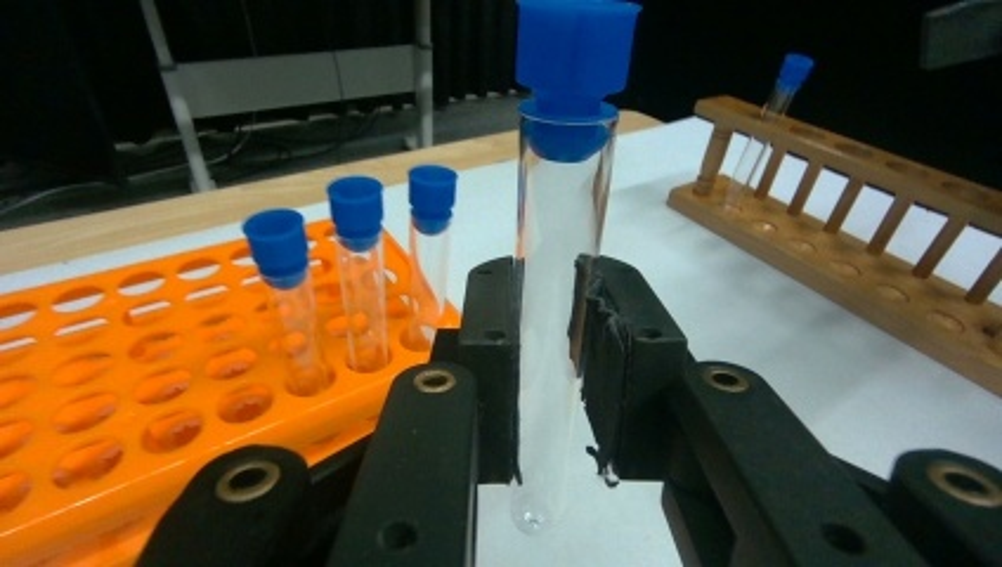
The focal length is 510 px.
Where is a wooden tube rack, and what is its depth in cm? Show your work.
Pixel: (941, 315)
Opposite edges: (823, 294), (900, 158)
Span in pixels = √((900 - 823)² + (294 - 158)²) = 156 px
True span ≈ 9.0 cm
Depth = focal length · true span / span in pixels = 510 · 9.0 / 156 = 29.4 cm
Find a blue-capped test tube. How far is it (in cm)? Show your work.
Pixel: (353, 194)
Opposite edges: (339, 275), (384, 273)
Span in pixels = √((384 - 339)² + (275 - 273)²) = 45 px
True span ≈ 1.4 cm
Depth = focal length · true span / span in pixels = 510 · 1.4 / 45 = 15.9 cm
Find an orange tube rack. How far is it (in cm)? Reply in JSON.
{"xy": [140, 348], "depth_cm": 19.4}
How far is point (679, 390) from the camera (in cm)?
7.3
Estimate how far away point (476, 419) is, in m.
0.067
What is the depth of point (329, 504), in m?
0.065
